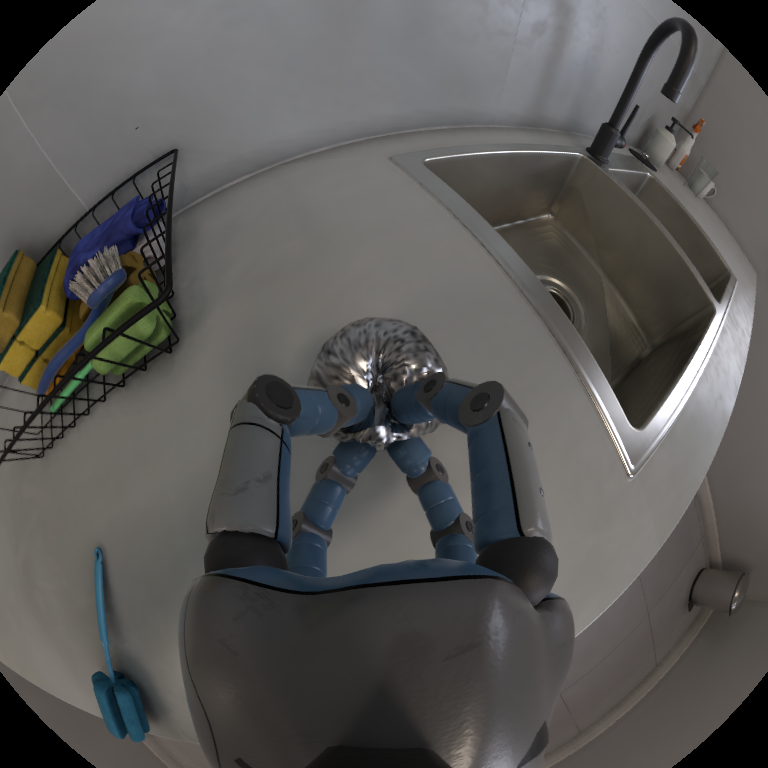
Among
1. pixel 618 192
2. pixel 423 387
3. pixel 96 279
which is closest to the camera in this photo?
pixel 423 387

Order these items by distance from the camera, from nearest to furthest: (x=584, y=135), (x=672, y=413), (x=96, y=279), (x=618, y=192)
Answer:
(x=96, y=279), (x=672, y=413), (x=618, y=192), (x=584, y=135)

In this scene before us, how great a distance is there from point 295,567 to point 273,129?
0.402 meters

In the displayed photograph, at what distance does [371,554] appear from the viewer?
157 millimetres

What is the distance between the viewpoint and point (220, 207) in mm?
253

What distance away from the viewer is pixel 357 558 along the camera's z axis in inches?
6.15

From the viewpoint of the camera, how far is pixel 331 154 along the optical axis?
0.281m

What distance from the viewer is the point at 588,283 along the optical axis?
0.440 metres

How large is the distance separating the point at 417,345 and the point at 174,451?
0.626 feet

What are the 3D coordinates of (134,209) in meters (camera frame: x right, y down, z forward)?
(-0.243, -0.170, 0.169)

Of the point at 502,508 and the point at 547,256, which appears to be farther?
the point at 547,256

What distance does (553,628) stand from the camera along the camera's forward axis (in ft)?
0.103

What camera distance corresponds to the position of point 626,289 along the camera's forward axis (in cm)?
40.9

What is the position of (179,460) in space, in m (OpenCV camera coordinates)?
(-0.151, 0.057, 0.171)

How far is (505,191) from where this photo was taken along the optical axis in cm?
38.1

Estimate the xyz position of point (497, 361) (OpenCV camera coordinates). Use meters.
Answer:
(0.081, -0.016, 0.196)

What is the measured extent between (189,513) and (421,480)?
170mm

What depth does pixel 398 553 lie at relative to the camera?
0.158 metres

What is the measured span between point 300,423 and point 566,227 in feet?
2.207

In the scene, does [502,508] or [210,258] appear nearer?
[502,508]

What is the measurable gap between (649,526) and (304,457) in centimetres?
29.3

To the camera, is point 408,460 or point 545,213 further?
point 545,213

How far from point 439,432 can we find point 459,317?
0.285 feet
